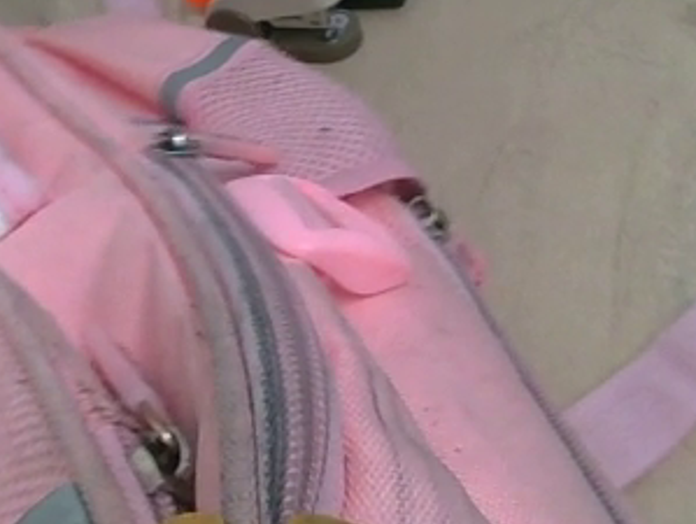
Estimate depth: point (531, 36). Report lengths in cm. Around 37.6cm
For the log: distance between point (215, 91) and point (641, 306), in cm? Around 14.4cm
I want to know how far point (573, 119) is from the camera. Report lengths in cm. Around 34.2cm
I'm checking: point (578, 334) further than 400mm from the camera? No
